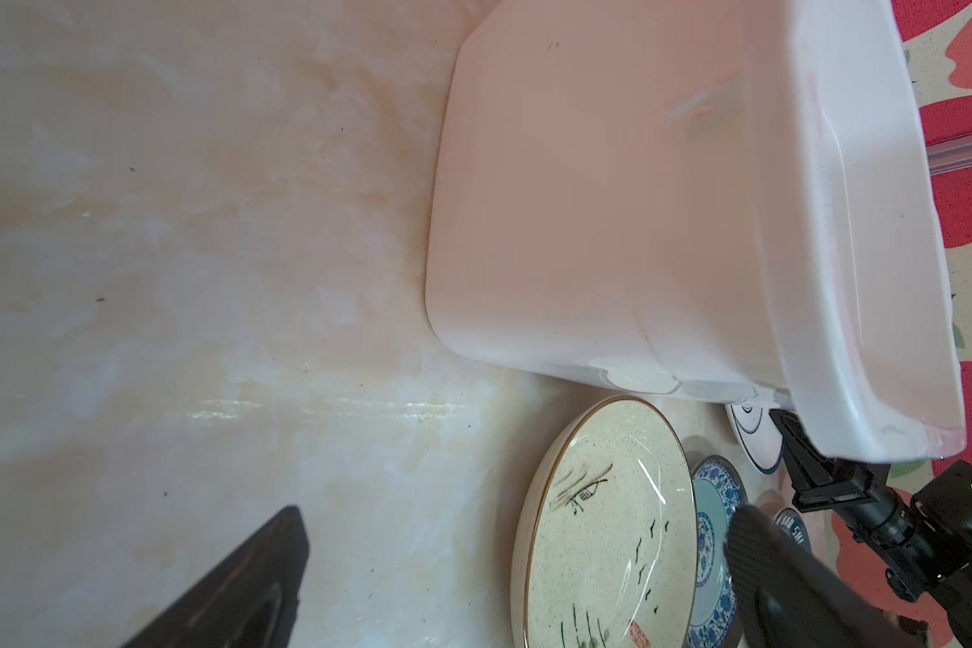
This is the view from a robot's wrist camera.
end effector advance needed to reach the cream plate at (603, 562) = 11 centimeters
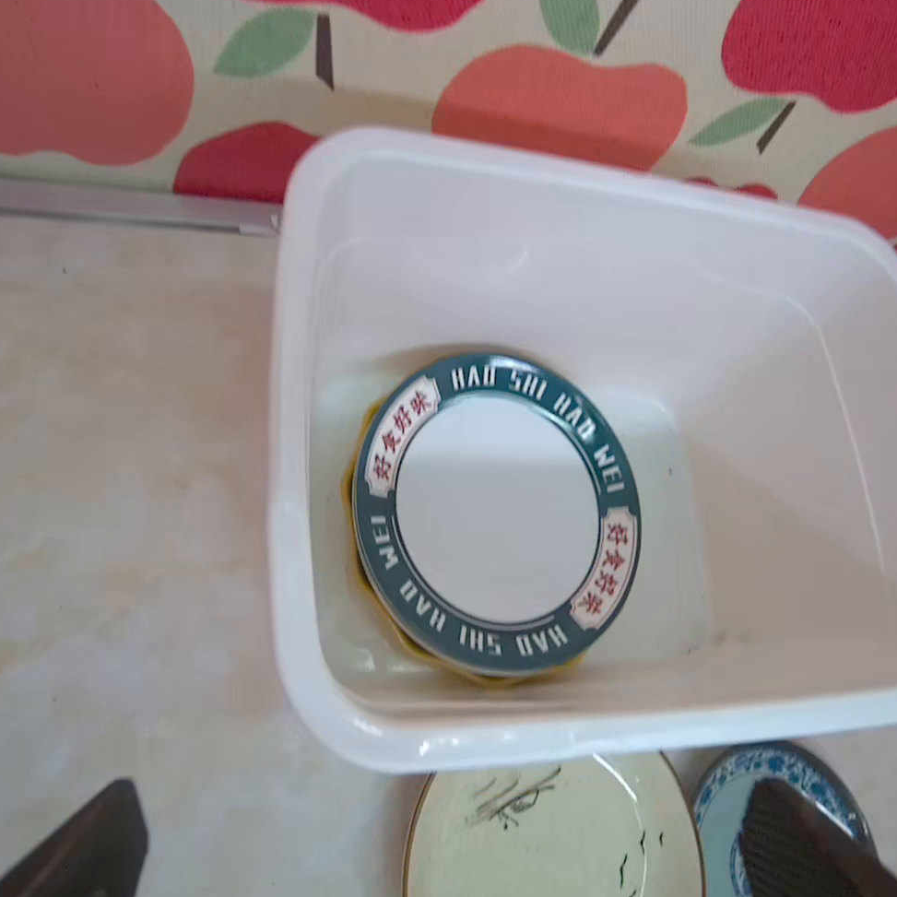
end effector advance needed to reach the thin-rimmed white plate at (555, 878) = 15 centimeters
